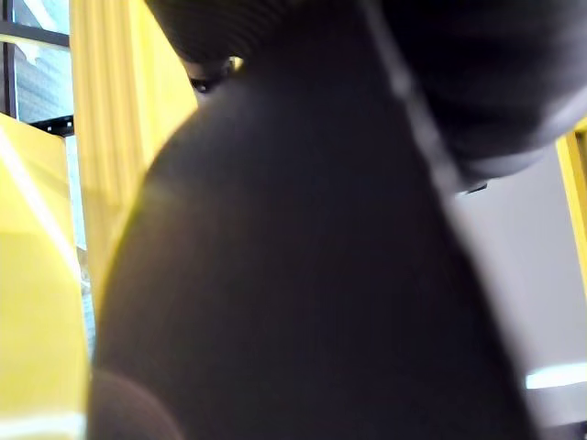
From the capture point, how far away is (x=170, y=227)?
0.213ft

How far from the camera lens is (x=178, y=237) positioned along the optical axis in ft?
0.208

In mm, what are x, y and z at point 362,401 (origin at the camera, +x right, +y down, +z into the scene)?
(10, 25, 44)

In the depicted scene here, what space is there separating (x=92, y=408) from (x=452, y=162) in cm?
9.6

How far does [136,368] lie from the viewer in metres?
0.063

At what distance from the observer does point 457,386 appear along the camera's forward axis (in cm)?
4.3

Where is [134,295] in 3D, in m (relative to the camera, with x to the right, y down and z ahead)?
(-0.038, 0.014, 0.067)

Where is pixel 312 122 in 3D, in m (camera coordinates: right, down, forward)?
(0.002, -0.022, 0.054)

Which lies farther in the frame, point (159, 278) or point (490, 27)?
point (159, 278)

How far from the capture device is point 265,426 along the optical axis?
0.050m

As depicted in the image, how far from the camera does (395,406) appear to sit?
43 millimetres

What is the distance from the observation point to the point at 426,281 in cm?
4.6

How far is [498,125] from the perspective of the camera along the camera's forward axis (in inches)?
2.11

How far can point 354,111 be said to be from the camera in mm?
52

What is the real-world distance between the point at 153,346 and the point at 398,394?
0.050m

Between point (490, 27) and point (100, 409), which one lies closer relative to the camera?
point (490, 27)

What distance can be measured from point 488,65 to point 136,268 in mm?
80

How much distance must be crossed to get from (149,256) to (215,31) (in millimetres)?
49

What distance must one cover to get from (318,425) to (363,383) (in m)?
0.010

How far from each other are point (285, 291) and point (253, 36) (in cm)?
4.9
